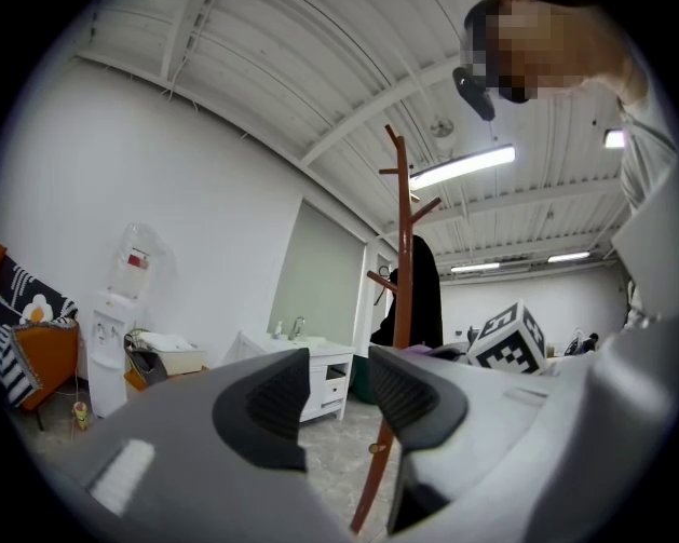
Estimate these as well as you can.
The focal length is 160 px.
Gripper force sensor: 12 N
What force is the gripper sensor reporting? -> 12 N
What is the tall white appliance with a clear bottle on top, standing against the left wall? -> A water dispenser
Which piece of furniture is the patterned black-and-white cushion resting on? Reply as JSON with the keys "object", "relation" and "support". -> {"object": "patterned cushion", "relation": "on", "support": "orange chair"}
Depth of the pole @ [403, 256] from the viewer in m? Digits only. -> 0.34
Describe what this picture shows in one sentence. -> A fisheye view past dark gripper fingers shows a white-walled room with a brown wooden coat stand, a sink cabinet and long ceiling lights.
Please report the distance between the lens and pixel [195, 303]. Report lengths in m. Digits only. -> 1.00
